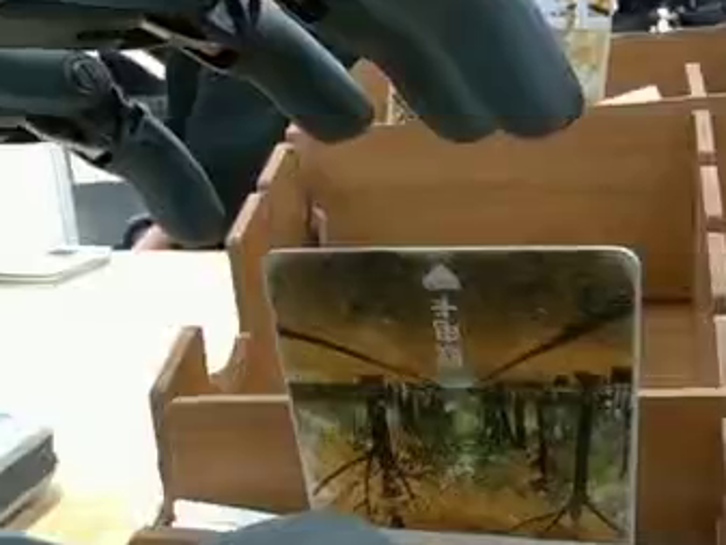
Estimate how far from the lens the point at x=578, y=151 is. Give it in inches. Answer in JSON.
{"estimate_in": 9.5}
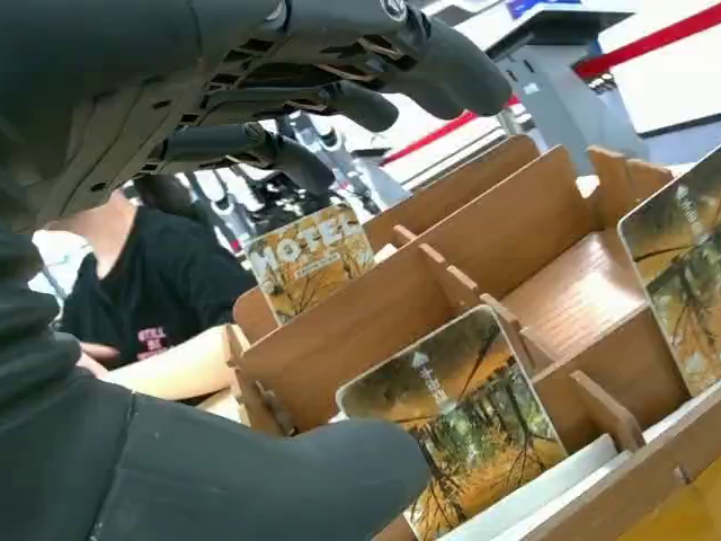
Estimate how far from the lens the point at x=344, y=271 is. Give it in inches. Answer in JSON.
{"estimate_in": 9.2}
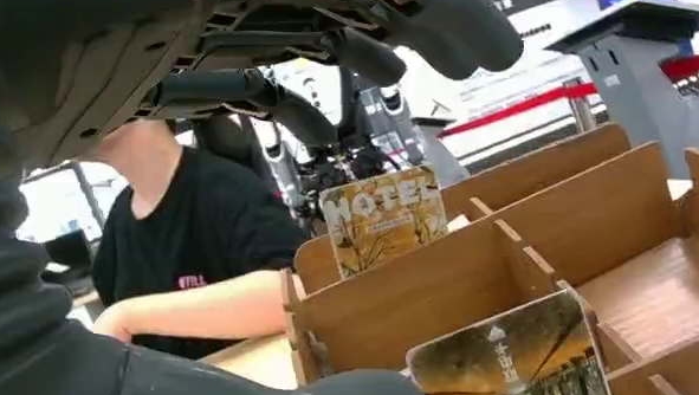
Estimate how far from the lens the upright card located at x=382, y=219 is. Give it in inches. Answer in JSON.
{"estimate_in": 9.2}
